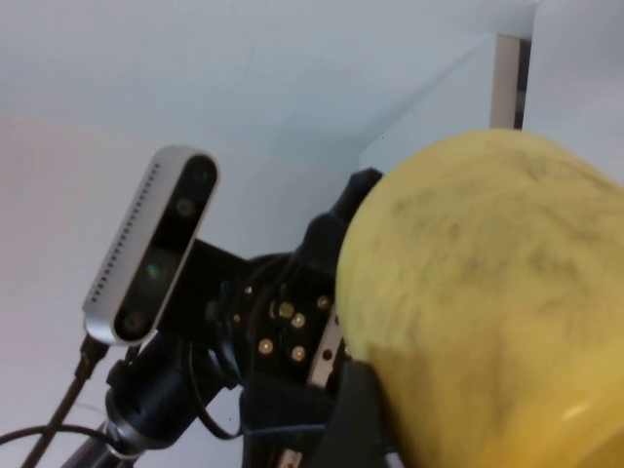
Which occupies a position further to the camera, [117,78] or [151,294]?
[117,78]

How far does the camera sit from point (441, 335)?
0.318 feet

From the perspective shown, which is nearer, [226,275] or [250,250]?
[226,275]

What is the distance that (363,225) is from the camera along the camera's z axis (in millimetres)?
133

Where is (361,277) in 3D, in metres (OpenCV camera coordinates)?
(0.011, 0.006, 0.125)

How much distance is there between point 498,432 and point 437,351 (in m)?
0.018

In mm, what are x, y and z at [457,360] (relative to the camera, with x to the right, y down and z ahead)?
(23, 18, 92)

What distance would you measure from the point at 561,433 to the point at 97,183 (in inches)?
59.11

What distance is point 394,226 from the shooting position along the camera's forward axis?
0.121m

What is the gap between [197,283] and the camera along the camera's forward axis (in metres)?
0.278

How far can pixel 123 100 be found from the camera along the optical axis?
1225 millimetres

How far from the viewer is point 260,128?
128.9 cm

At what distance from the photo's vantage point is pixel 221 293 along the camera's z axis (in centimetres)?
27.0

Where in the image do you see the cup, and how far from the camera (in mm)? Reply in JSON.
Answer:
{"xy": [487, 293], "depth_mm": 94}

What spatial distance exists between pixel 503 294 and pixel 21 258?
5.009ft

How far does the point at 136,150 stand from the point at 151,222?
129.0cm

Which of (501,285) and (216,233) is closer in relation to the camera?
(501,285)

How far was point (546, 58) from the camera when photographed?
0.657 meters
